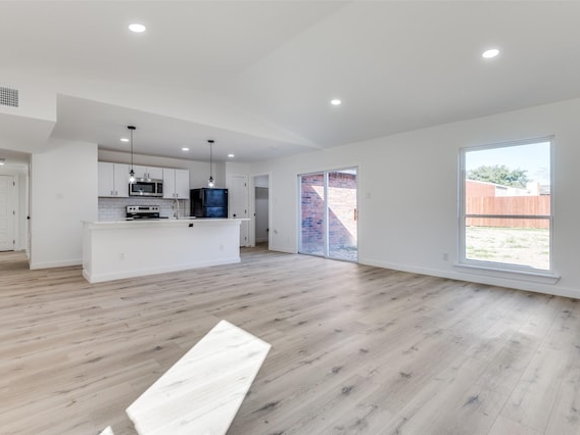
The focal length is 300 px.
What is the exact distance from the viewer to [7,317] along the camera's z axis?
3035 millimetres

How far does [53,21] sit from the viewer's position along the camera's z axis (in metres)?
2.48

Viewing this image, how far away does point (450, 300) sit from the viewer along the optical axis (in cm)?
384

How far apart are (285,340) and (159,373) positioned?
104cm

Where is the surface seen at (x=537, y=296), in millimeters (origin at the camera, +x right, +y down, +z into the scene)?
(3262, 1046, 4083)

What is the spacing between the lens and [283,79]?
4070 mm

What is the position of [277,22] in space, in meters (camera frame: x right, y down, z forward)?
(-0.13, -1.87, 2.84)

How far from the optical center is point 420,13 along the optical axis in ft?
8.99

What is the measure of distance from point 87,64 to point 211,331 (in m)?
3.25

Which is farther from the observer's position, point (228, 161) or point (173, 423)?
point (228, 161)

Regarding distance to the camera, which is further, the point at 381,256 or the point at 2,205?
the point at 2,205

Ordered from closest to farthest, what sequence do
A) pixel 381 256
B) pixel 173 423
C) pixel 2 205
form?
pixel 173 423 < pixel 381 256 < pixel 2 205

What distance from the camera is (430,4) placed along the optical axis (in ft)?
8.63

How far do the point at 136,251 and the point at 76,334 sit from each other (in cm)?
239

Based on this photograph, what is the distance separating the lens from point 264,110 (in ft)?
17.1

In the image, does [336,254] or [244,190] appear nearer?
[336,254]

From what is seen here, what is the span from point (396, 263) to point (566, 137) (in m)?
3.01

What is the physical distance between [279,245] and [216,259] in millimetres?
2402

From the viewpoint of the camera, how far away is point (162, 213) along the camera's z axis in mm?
7653

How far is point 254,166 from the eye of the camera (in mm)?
8778

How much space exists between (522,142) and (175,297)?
209 inches

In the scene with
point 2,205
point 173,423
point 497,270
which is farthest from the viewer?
point 2,205

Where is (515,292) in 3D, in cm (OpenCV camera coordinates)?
(311, 104, 426)
